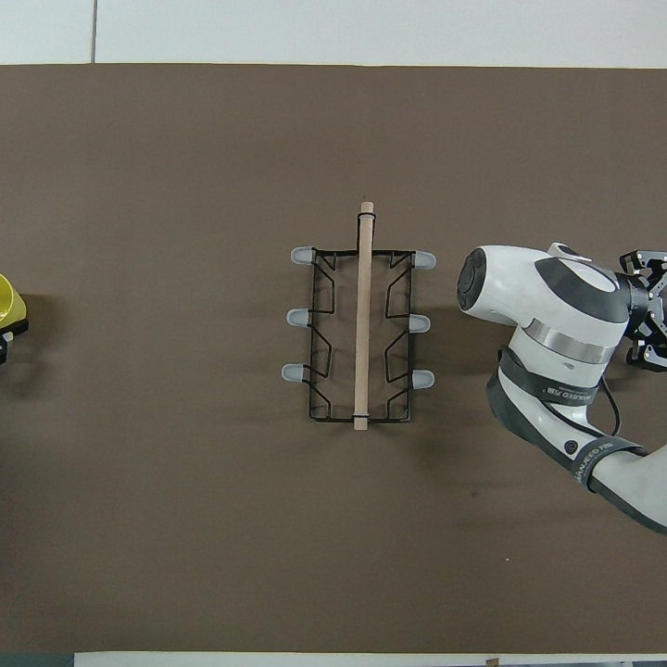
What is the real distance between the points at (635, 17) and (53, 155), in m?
0.85
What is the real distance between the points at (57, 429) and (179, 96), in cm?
48.6
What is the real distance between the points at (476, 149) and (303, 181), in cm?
24.5
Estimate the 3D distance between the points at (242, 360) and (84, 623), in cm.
38.9
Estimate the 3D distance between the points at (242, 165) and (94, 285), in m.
0.26
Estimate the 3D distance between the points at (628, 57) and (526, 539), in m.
0.69
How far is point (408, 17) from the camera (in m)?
0.92
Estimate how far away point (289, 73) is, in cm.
89.4
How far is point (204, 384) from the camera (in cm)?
85.0
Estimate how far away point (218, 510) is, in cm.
83.7
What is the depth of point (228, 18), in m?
0.91
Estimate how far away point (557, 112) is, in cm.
89.3
